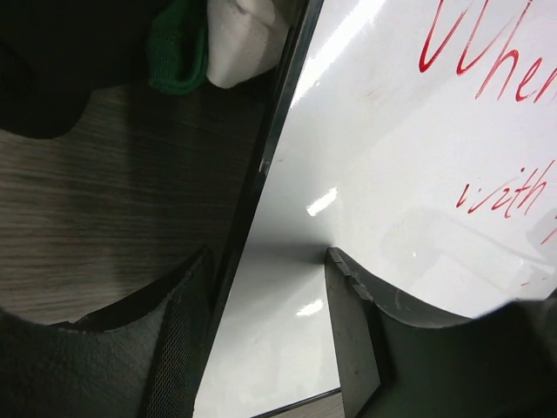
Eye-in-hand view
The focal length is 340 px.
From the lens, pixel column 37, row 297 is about 13.5 cm away.
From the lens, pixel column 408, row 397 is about 6.4 cm away.
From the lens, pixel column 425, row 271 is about 19.2 cm away.
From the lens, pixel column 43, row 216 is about 13.6 cm away.
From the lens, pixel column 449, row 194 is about 16.5 cm away.
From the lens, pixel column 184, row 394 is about 9.6 cm away.
